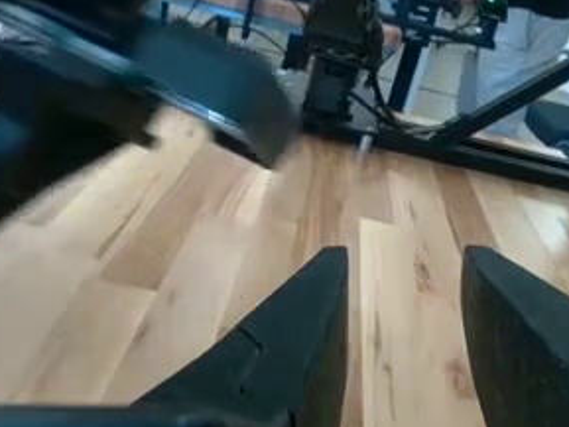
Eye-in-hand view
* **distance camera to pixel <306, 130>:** 76.1 cm
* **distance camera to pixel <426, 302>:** 46.8 cm
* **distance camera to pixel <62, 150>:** 20.6 cm
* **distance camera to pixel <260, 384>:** 6.3 cm
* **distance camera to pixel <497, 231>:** 61.2 cm
